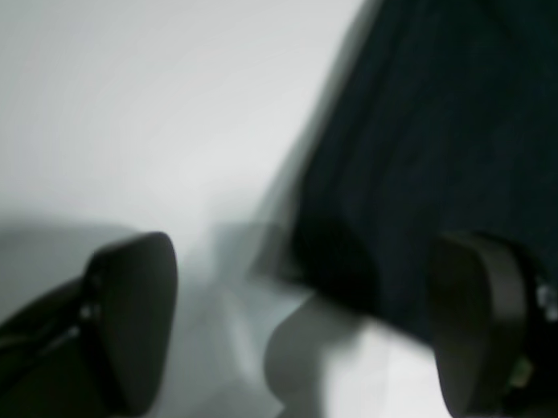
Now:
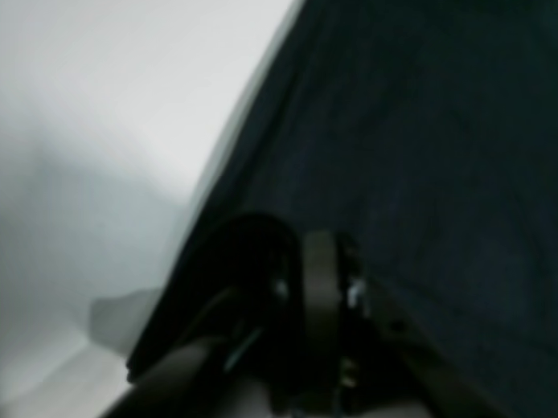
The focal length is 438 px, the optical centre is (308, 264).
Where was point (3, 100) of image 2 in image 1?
out of view
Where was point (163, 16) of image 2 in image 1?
out of view
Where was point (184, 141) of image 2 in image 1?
out of view
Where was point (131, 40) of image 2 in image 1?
out of view
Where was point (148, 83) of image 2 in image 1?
out of view
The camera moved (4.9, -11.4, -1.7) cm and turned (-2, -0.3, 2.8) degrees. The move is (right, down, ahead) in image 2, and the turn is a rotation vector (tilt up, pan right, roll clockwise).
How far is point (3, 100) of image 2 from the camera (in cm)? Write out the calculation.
Match in image 1: out of view, so can't triangulate
Estimated depth ≈ 16.7 cm
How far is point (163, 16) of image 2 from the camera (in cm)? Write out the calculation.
Match in image 1: out of view, so can't triangulate
Estimated depth ≈ 19.0 cm
